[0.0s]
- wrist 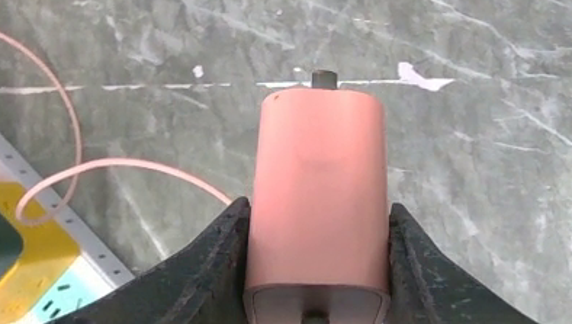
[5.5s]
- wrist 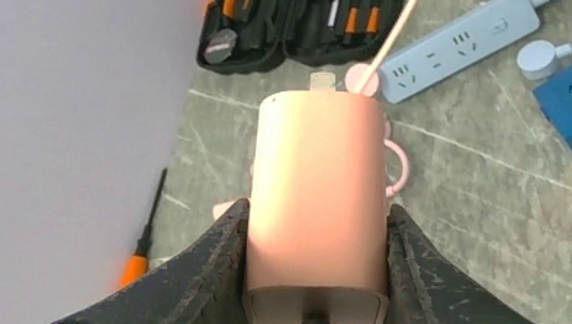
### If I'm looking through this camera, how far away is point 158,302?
That's 8.9 centimeters.

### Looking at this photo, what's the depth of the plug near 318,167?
I'd say 12.0 centimeters.

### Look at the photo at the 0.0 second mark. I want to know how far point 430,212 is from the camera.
Close to 35.4 centimeters.

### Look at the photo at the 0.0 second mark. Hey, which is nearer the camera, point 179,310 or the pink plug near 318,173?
Point 179,310 is closest.

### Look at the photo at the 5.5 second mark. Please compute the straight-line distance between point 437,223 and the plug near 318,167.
About 50.2 centimeters.

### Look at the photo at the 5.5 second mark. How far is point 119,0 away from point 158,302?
~77.7 centimeters

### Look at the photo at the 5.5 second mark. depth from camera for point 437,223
About 59.8 centimeters.

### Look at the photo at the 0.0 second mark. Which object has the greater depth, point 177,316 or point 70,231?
Point 70,231, by depth.

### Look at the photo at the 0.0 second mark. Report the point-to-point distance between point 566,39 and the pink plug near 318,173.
27.7 centimeters or so.

